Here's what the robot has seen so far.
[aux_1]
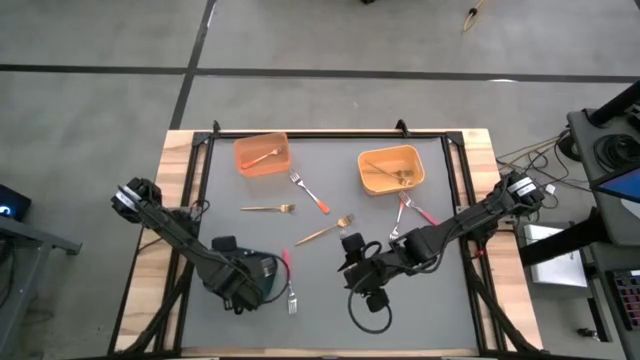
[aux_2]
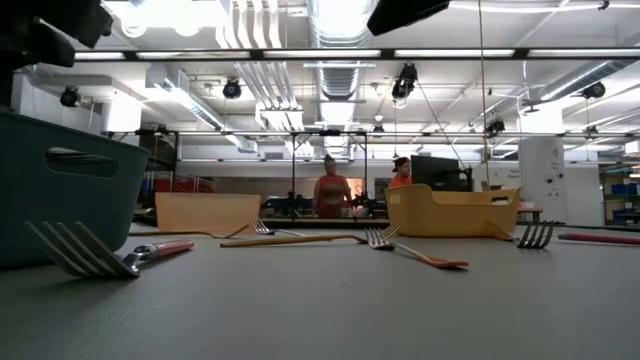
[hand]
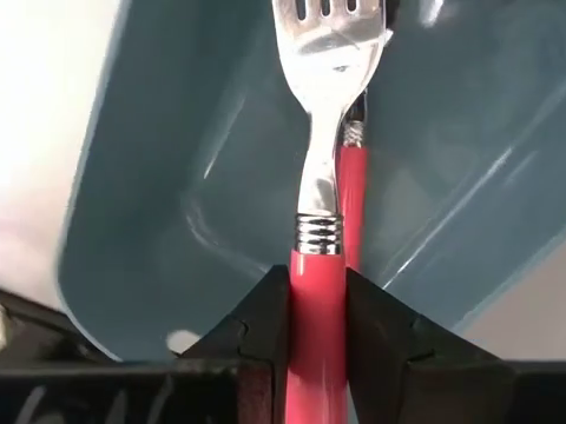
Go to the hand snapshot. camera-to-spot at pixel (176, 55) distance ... 12.0 centimetres
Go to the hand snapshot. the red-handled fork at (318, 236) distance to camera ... 8.5 centimetres
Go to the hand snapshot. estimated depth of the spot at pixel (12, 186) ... 22.0 centimetres
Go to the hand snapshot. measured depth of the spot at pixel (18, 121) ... 20.1 centimetres
